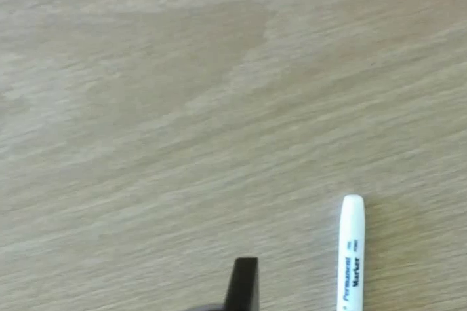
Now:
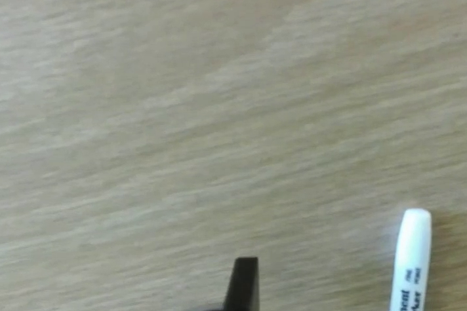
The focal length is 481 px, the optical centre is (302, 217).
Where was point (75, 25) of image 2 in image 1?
[86, 72]
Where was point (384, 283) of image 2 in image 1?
[332, 252]
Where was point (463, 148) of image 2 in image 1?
[385, 147]
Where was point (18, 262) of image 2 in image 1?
[51, 250]
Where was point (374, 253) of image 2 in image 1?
[324, 229]
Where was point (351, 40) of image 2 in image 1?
[294, 72]
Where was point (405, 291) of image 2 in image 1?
[347, 257]
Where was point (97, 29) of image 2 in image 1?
[102, 74]
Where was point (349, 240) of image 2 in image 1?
[304, 221]
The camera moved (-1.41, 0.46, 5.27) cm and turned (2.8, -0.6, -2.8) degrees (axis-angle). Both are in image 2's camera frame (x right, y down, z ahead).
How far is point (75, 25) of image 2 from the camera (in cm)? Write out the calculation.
Same point in image 1: (86, 72)
Lens distortion: small
Corrected for the turn = (86, 72) rotated by (-2.8, 0.6, 2.8) degrees = (102, 88)
Shift in y = 88 - 25 = 63 px
Pixels from centre = 88 - 217 = -129 px
Depth = (focal length · move down - pixels from centre · move ahead) / shift = (481 · 0.46 - (-129) · 5.27) / 63 = (221.26 - (-679.83)) / 63 = 901.09 / 63 = 14.3 cm
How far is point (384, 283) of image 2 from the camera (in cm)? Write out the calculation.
Same point in image 1: (332, 252)
Lens distortion: small
Corrected for the turn = (332, 252) rotated by (-2.8, 0.6, 2.8) degrees = (335, 277)
Shift in x = 335 - 384 = -49 px
Pixels from centre = 335 - 302 = 33 px
Depth = (focal length · move right - pixels from centre · move ahead) / shift = (481 · (-1.41) - 33 · 5.27) / (-49) = (-678.21 - 173.91) / (-49) = -852.12 / (-49) = 17.4 cm
